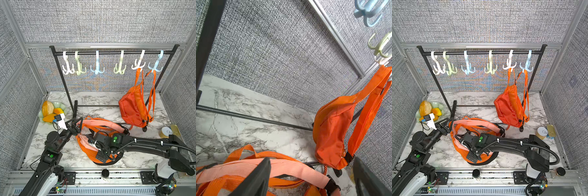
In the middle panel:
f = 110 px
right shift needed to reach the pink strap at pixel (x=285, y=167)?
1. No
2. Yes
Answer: 1. No
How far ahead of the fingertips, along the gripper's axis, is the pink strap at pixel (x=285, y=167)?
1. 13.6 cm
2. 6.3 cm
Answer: 1. 13.6 cm
